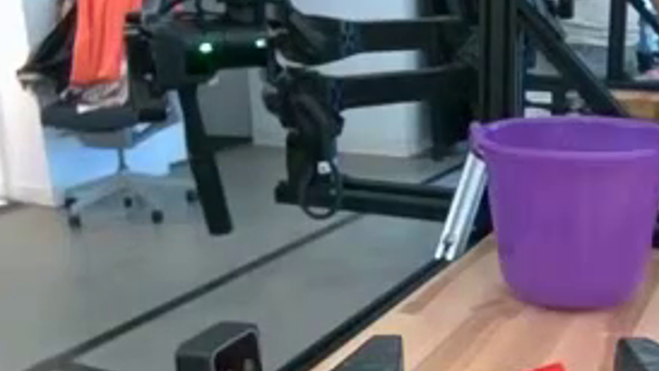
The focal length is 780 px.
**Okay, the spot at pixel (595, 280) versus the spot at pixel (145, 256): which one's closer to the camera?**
The closer one is the spot at pixel (595, 280).

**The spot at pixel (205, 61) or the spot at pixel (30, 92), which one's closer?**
It's the spot at pixel (205, 61).

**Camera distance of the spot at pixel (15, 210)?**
The depth is 396.2 centimeters.

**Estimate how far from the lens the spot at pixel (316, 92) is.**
Maybe 90.7 centimeters.

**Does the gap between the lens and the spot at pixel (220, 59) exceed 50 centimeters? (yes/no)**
yes

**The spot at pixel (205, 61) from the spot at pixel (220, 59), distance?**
Around 1.6 centimeters.

